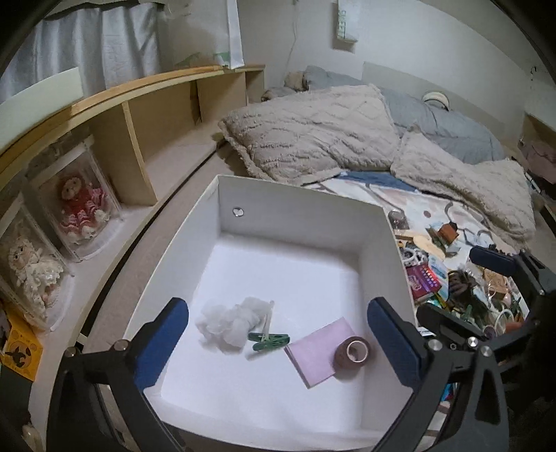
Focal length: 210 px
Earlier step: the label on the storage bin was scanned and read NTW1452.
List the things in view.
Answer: A white bin holding a crumpled white wipe, a green clip, a pink rectangular item and a brown roll, plus dolls in clear cases, a wooden shelf, a curtain, a bed with quilted covers, a pile of small items and black gripper arms with blue pads.
Out of the brown tape roll located at (352, 352) and the white box located at (302, 193), which one is the farther away? Tell me briefly.
Answer: That's the white box.
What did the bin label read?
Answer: The bin label read NTW1452.
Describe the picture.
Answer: A gripper with blue pads is held over a white bin with a few small items in it, in a bedroom with a quilted bed and a shelf of dolls.
farther from camera: the surface at (171, 337) or the green clothespin located at (269, 341)? Tell me briefly.
Answer: The green clothespin located at (269, 341) is the farther one.
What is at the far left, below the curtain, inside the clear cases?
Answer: Dolls
